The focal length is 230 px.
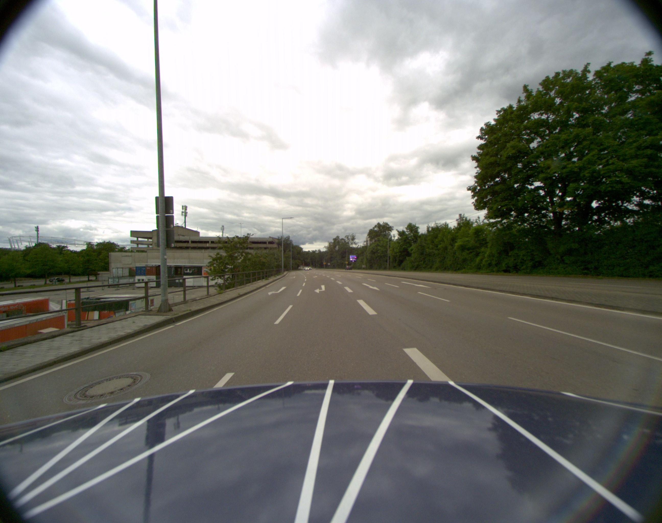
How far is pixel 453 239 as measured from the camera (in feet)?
108

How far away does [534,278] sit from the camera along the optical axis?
19620mm

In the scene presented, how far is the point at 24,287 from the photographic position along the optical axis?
63.9 m

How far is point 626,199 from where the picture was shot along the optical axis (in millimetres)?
14497

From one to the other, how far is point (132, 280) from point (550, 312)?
91.4m

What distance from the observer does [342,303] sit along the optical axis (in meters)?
11.0

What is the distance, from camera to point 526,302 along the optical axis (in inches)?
374

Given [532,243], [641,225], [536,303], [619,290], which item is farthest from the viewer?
[532,243]

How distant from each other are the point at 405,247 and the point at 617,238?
31.0 m

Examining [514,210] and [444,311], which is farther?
[514,210]

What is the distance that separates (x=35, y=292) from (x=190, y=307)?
77.3 meters

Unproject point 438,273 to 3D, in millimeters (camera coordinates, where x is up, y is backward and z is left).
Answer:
(-1354, -33909, -15483)

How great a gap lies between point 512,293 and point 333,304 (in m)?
8.76

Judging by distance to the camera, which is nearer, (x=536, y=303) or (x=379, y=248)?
(x=536, y=303)

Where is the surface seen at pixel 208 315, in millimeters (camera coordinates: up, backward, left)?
(-1939, -8849, 4705)

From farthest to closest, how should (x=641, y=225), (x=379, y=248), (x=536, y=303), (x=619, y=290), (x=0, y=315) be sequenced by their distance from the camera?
(x=379, y=248) → (x=0, y=315) → (x=641, y=225) → (x=619, y=290) → (x=536, y=303)

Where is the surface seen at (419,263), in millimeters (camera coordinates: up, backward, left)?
(146, -40743, -15318)

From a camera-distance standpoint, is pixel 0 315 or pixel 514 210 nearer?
pixel 514 210

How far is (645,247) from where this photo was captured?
1430cm

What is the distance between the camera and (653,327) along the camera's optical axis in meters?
5.77

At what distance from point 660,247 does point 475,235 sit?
14.1 metres

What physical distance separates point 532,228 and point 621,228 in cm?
629

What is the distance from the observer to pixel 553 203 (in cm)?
1991
